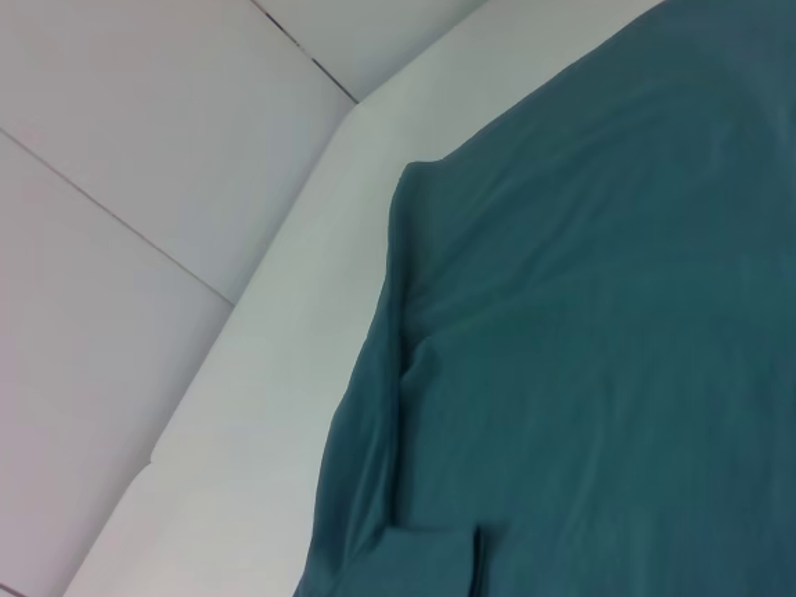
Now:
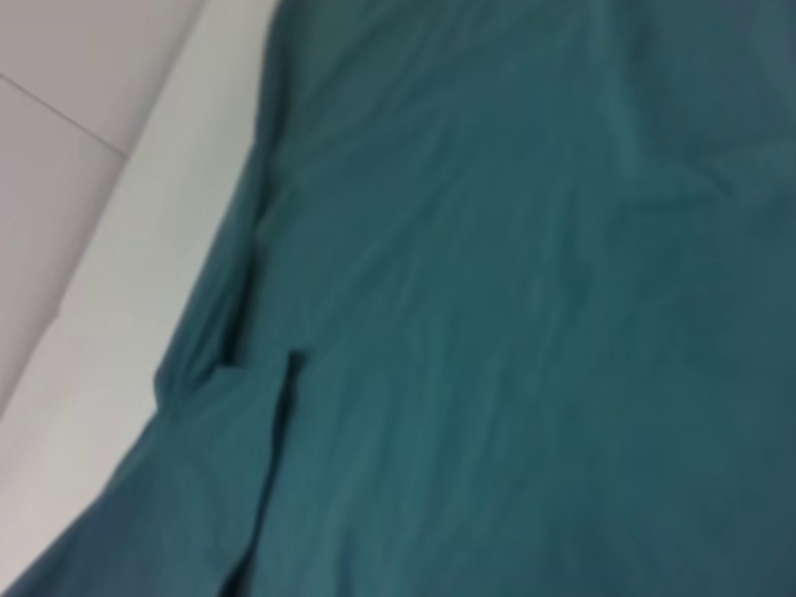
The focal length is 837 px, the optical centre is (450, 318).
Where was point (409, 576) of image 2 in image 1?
out of view
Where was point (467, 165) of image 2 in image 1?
[637, 356]
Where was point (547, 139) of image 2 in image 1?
[744, 338]
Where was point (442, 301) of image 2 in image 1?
[618, 518]
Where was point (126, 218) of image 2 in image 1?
[229, 367]
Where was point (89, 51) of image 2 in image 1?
[208, 201]
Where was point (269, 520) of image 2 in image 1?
out of view
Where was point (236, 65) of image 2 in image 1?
[354, 223]
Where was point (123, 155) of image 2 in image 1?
[230, 302]
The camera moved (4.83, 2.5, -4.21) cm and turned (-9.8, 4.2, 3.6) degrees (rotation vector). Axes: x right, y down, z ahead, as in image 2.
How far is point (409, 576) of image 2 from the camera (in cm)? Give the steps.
In image 1: out of view, so can't triangulate
Depth by eye ≈ 30.9 cm
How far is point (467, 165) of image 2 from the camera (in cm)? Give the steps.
In image 1: (637, 356)
Lens distortion: small
With the camera's turn undone = (637, 356) rotated by (9.8, -4.2, -3.6) degrees = (572, 203)
Disparity in x = 572 - 467 = 105 px
Pixels from centre = 572 - 450 = 122 px
Depth = (focal length · move right - pixels from centre · move ahead) / disparity = (837 · 4.83 - 122 · (-4.21)) / 105 = (4042.71 - (-513.62)) / 105 = 4556.33 / 105 = 43.4 cm
